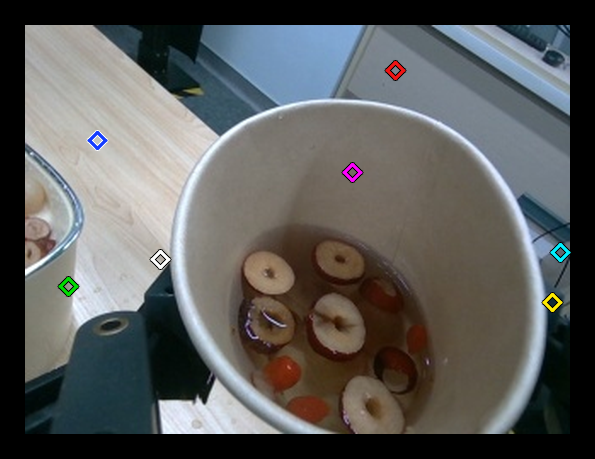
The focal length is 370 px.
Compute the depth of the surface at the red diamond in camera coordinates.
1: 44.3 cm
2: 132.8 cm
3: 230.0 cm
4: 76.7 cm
2
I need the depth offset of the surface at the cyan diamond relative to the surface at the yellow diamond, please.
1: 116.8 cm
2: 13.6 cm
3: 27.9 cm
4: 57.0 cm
1
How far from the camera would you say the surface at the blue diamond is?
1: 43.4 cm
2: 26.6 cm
1
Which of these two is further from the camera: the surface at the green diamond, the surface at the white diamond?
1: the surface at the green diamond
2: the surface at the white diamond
2
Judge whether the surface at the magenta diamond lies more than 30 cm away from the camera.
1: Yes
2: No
2
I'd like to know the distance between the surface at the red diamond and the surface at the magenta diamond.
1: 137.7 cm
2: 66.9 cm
1
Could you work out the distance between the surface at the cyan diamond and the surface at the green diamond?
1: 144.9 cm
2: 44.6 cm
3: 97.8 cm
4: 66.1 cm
1
